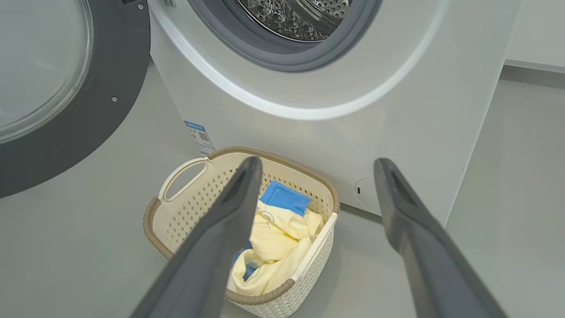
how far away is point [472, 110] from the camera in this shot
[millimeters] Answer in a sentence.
It's about 284 millimeters away.
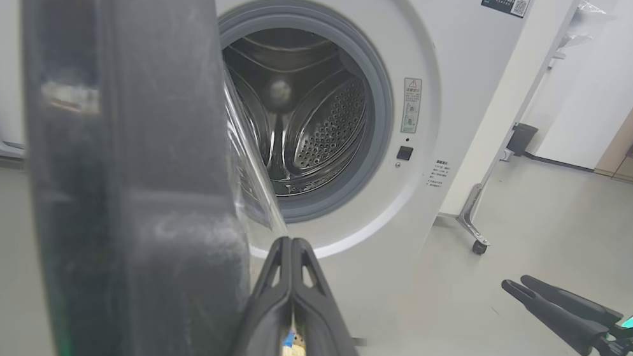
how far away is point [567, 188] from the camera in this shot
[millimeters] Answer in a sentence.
It's about 2346 millimeters away.
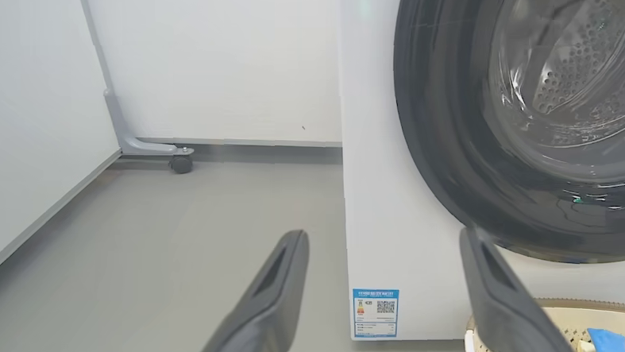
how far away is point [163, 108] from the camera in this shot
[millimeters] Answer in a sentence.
It's about 982 millimeters away.
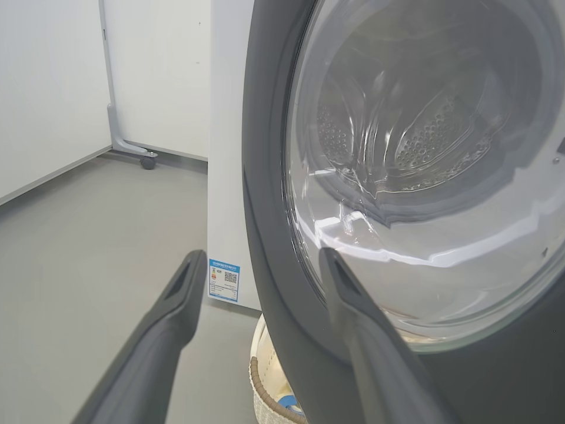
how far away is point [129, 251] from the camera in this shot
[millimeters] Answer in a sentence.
It's about 682 millimeters away.
